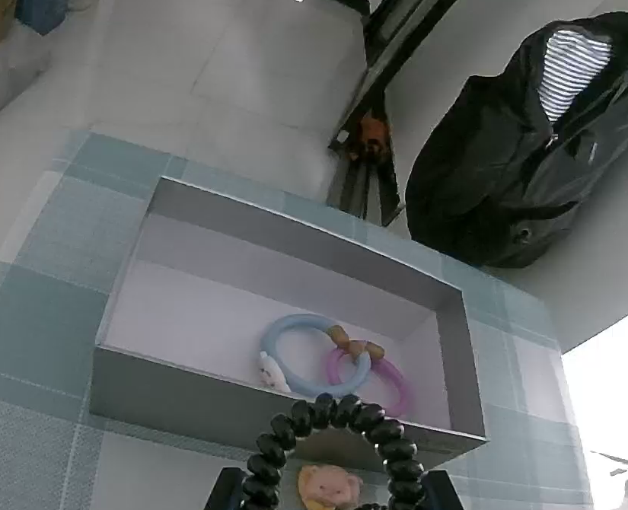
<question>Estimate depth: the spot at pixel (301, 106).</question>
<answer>1293 mm</answer>
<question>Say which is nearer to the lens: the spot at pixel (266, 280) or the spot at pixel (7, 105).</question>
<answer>the spot at pixel (266, 280)</answer>
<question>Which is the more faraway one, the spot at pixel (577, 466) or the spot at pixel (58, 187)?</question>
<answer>the spot at pixel (577, 466)</answer>
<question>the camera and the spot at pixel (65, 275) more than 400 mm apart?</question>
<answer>no</answer>
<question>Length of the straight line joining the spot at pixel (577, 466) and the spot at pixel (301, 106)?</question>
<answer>1174 mm</answer>
